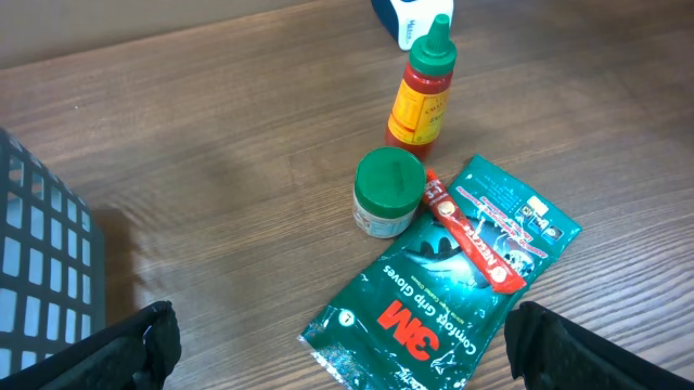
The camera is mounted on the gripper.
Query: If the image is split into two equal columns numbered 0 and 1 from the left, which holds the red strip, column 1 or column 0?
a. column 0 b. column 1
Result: b
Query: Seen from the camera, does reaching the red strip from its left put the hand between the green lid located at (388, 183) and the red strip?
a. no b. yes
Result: b
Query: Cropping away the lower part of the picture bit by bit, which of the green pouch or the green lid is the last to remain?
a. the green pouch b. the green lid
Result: b
